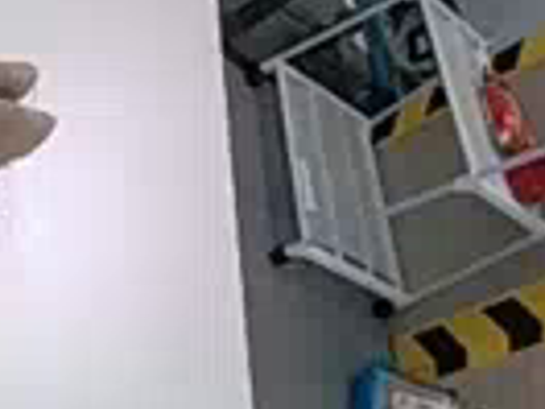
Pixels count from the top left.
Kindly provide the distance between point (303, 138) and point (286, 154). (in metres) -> about 0.10 m
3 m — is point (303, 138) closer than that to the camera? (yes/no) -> yes
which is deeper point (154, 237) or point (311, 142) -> point (311, 142)
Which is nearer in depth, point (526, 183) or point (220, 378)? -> point (220, 378)
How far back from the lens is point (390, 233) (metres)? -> about 2.33 m
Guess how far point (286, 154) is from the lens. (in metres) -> about 2.30 m
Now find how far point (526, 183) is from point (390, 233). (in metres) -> about 0.48 m
